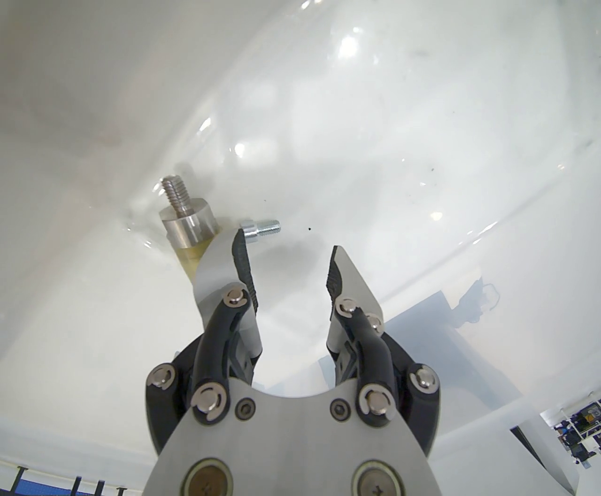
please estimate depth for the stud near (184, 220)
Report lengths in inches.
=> 4.1 inches.
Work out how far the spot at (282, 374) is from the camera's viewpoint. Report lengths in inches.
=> 8.6 inches.
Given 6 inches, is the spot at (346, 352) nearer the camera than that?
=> Yep.
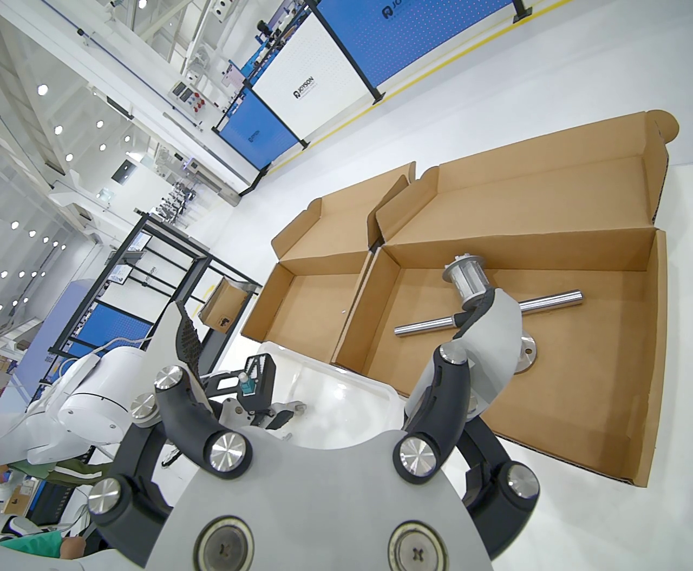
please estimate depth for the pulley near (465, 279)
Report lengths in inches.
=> 13.5 inches.
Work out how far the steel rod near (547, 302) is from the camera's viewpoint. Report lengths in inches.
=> 11.6 inches.
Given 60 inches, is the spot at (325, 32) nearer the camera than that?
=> Nope.
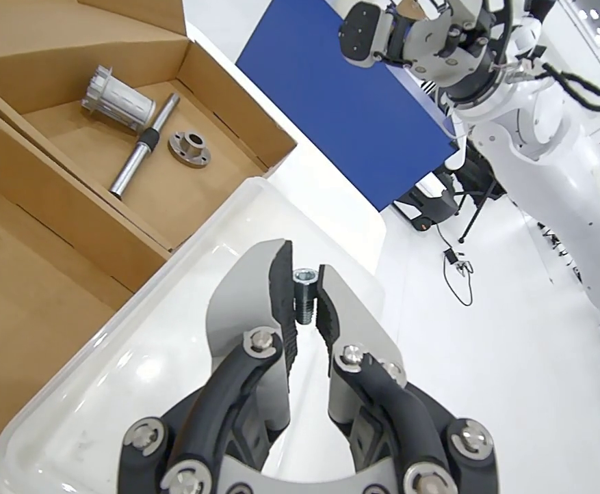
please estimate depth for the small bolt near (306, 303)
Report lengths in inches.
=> 4.9 inches.
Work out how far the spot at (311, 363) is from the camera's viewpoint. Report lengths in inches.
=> 14.8 inches.
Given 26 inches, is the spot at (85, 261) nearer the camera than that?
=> Yep.
